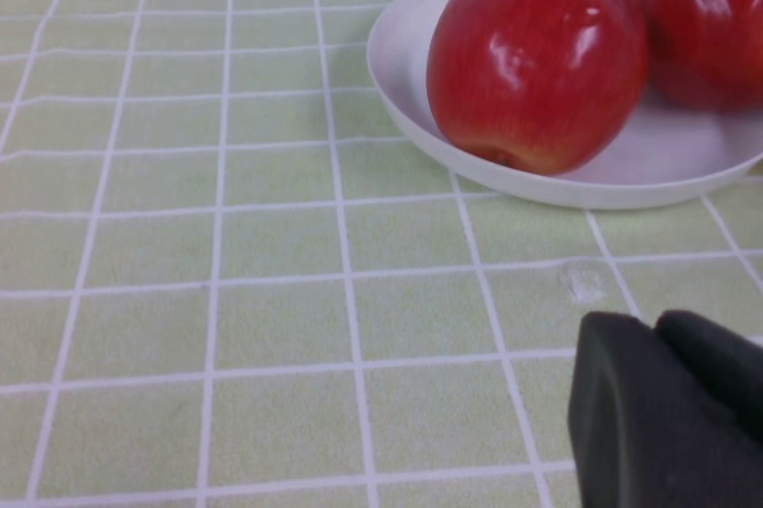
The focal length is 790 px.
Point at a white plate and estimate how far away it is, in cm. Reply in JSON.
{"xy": [671, 156], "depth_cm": 33.1}
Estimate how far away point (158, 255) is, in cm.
29.8
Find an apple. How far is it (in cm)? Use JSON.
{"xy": [540, 54], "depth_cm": 27.6}
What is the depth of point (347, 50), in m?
0.404
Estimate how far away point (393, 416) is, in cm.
24.5
